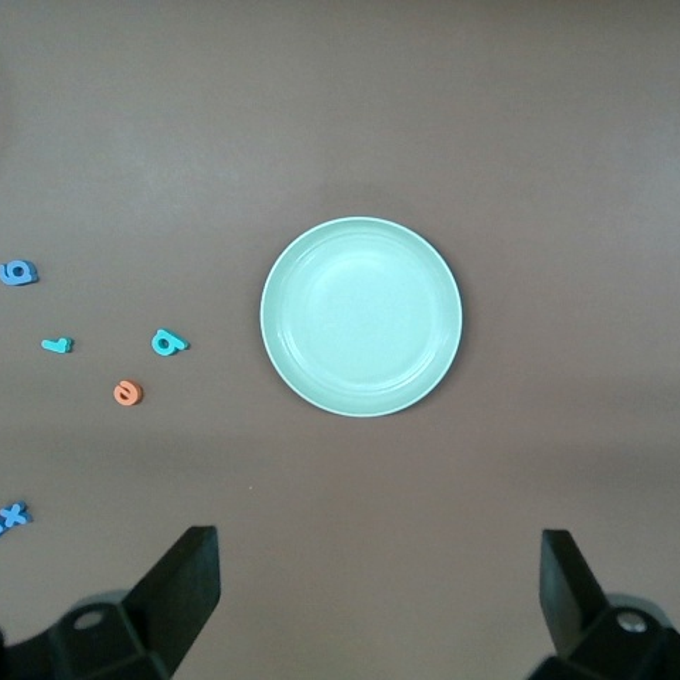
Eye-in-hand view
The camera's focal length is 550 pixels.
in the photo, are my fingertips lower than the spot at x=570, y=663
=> No.
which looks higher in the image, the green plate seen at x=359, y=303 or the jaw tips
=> In the image, the green plate seen at x=359, y=303 appears higher than the jaw tips.
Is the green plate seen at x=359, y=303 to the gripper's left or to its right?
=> Left, that's it.
